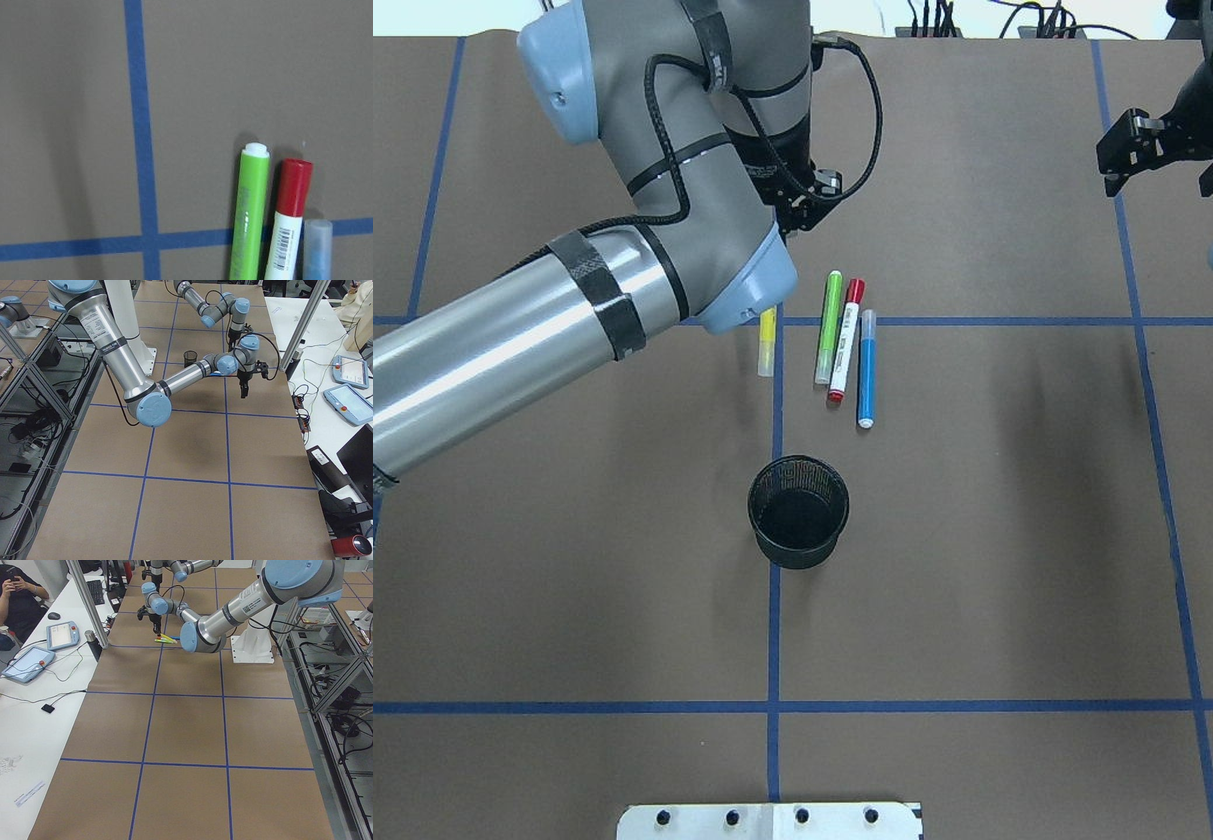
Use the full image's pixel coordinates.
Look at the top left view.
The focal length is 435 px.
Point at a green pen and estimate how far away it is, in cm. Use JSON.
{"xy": [244, 234], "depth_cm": 24.9}
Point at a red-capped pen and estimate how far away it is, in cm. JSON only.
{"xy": [287, 228], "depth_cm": 24.7}
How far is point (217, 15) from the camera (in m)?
0.25
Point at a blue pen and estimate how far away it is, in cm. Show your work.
Position in the image: (316, 262)
Opposite edges: (303, 263), (331, 264)
Apparent size = √((331 − 303)² + (264 − 263)²) = 28 px
Actual size ≈ 1.5 cm
Depth = focal length × actual size / apparent size = 435 × 1.5 / 28 = 23.3 cm
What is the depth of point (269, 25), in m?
0.25
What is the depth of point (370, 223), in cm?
26.2
